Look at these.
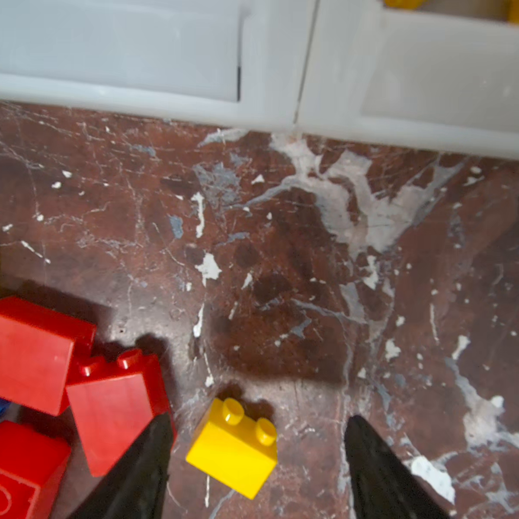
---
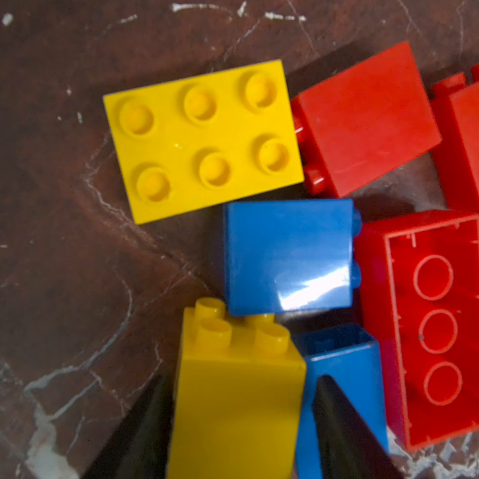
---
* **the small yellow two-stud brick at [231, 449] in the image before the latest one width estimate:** 3.3 centimeters
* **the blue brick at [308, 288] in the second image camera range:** 9.9 centimeters
